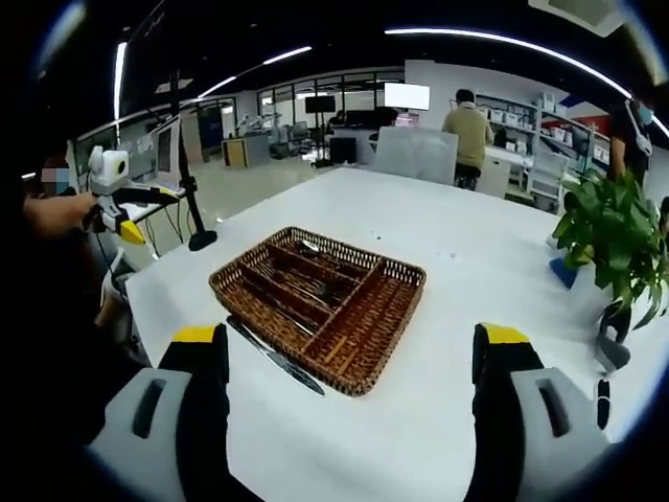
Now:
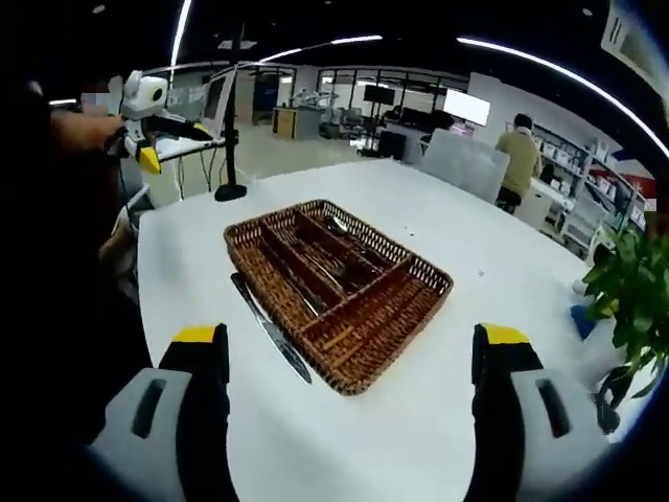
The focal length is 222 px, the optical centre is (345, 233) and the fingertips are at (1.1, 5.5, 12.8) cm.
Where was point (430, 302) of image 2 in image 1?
[409, 296]
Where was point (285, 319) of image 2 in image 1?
[286, 345]
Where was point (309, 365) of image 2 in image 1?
[318, 379]
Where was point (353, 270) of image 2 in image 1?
[333, 286]
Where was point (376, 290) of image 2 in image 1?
[358, 298]
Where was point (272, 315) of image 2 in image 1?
[273, 345]
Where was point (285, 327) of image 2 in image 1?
[288, 352]
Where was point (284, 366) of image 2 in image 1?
[296, 385]
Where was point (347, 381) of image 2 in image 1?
[353, 383]
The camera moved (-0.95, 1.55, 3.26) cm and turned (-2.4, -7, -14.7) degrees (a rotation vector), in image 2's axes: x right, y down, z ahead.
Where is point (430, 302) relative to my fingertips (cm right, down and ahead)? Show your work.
Match in image 1: (409, 296)
Lens distortion: small
Without the rotation = (409, 296) rotated by (2.4, 7, 14.7) degrees = (421, 306)
Shift in x = 421 - 430 = -9 px, too small to triangulate
Depth by eye ~ 34.4 cm
Right of the camera ~ 14.4 cm
Down from the camera ~ 11.8 cm
Offset = (right, down, depth) - fingertips = (14.4, 11.8, 34.4) - (1.1, 5.5, 12.8) = (13.3, 6.3, 21.6) cm
Between the fingers? no
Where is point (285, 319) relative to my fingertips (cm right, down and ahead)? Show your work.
Match in image 1: (286, 345)
Lens distortion: too large to triangulate
Depth by eye ~ 24.4 cm
Right of the camera ~ -7.1 cm
Down from the camera ~ 10.3 cm
Offset = (right, down, depth) - fingertips = (-7.1, 10.3, 24.4) - (1.1, 5.5, 12.8) = (-8.2, 4.8, 11.6) cm
Between the fingers? no
